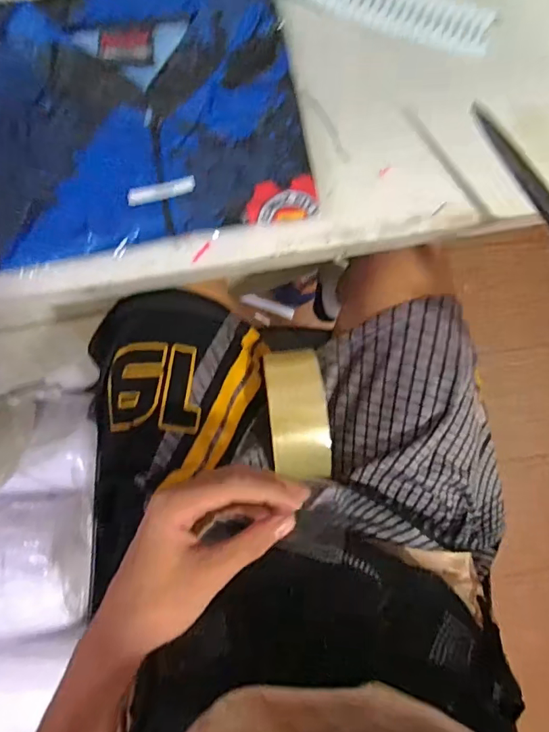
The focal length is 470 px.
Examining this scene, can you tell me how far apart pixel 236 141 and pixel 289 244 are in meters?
0.09

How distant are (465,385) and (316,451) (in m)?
0.16

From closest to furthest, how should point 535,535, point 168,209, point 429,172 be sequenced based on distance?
1. point 168,209
2. point 429,172
3. point 535,535

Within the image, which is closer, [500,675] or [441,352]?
[500,675]

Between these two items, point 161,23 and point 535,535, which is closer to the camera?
point 161,23

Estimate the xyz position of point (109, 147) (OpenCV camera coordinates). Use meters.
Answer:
(-0.119, -0.159, 0.333)

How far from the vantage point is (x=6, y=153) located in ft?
1.09

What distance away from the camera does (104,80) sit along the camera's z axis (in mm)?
331

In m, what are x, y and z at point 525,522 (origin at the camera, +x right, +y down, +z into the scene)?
(0.773, 0.475, 1.454)

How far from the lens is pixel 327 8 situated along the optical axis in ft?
1.14

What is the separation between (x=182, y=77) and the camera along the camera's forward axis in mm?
335

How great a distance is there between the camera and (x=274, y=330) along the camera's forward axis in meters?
1.29

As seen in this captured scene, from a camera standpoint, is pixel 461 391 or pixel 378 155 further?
pixel 461 391

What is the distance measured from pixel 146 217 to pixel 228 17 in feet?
0.55

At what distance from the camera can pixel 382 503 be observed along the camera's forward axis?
40.8 centimetres

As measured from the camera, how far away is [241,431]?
0.42 m

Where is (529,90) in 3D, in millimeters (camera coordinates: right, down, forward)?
(206, -224, 355)

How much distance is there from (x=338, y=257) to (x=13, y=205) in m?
0.26

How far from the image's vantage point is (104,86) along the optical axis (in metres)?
0.33

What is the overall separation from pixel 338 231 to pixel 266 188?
64 mm

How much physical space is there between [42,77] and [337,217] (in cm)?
23.7

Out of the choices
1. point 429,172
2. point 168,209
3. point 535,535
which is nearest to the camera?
point 168,209

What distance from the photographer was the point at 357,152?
0.35 metres
